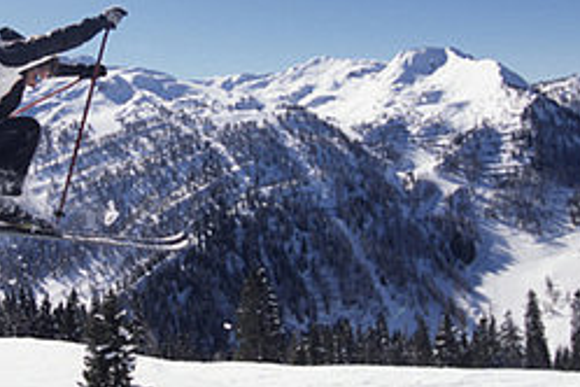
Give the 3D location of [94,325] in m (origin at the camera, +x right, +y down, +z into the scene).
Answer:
(-7.08, 4.56, 21.03)

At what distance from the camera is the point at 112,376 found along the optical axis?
67.4 feet

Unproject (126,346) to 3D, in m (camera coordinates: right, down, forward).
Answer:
(-5.92, 5.23, 21.22)

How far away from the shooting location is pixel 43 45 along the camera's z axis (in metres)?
7.95

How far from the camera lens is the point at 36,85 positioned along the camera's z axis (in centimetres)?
913

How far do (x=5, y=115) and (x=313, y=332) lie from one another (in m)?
58.7

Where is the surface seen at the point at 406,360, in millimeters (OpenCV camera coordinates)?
(10875, 16353, 68643)

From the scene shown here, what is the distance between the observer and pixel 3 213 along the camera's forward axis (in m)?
9.33

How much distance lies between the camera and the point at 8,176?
9.11 meters

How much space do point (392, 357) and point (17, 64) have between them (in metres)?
65.4

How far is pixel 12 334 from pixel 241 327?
23561 millimetres

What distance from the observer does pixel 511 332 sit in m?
78.3

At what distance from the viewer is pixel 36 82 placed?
900 centimetres

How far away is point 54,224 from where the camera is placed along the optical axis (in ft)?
33.1

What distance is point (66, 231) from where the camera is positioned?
10.5 meters
